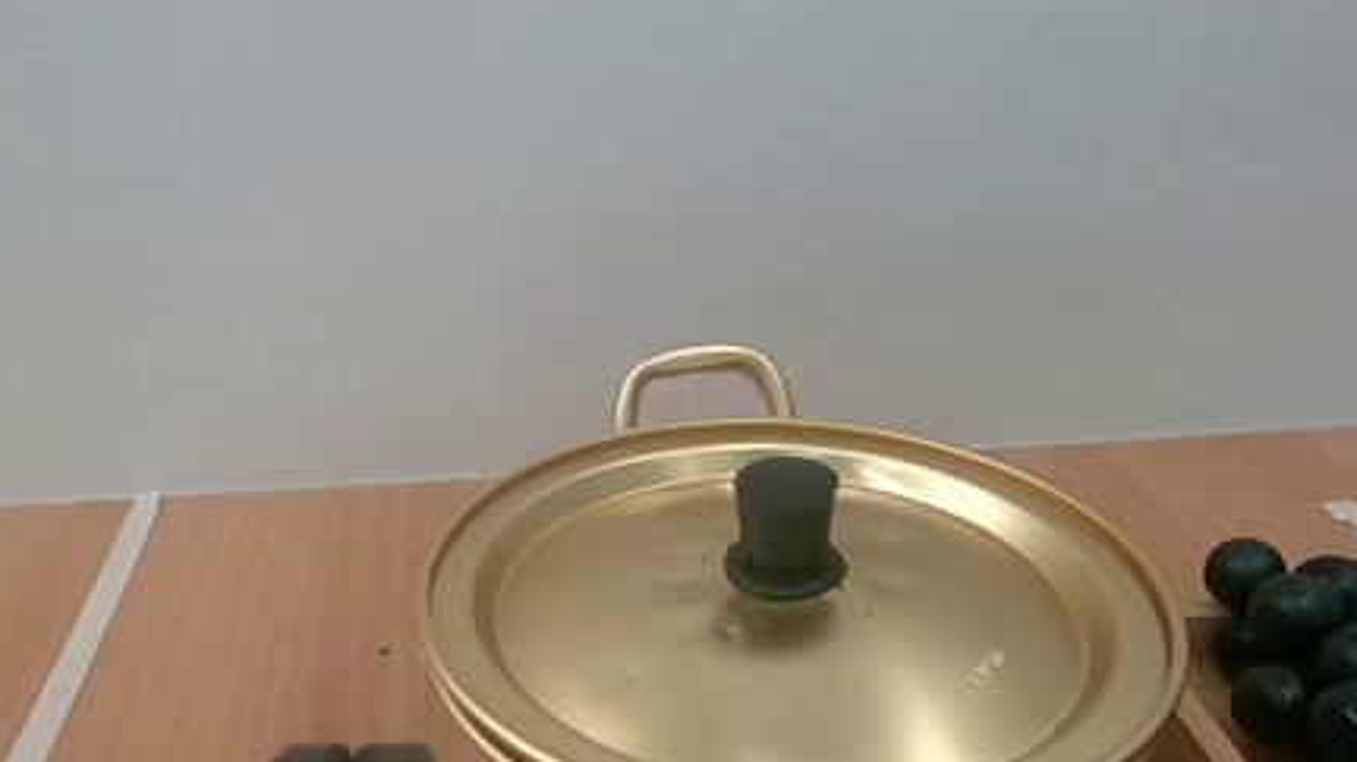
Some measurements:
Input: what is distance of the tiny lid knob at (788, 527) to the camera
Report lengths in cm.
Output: 27.3
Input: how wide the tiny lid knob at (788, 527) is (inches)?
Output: 0.8
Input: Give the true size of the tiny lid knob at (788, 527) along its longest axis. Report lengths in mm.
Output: 33
